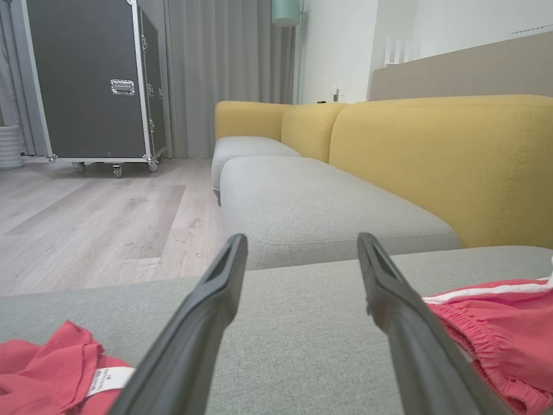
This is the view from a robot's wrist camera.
Question: Find the distance between the black wheeled case seen at x=93, y=74 and the yellow backrest seen at x=450, y=156. Measure in meters.
Answer: 2.38 m

Question: what depth is the black wheeled case seen at x=93, y=74 at
Measure in meters.
Answer: 2.11 m

Question: What's the depth to the yellow backrest seen at x=450, y=156 in meters?
Answer: 0.77 m

Question: Looking at this photo, what's the depth of pixel x=246, y=151 in meters?
Answer: 1.75 m

Question: Given pixel x=481, y=314 and pixel x=171, y=221, return the one farther from the camera.
Answer: Pixel x=171, y=221

Question: How far does the camera sit from pixel x=73, y=371 in meters?
Answer: 0.20 m

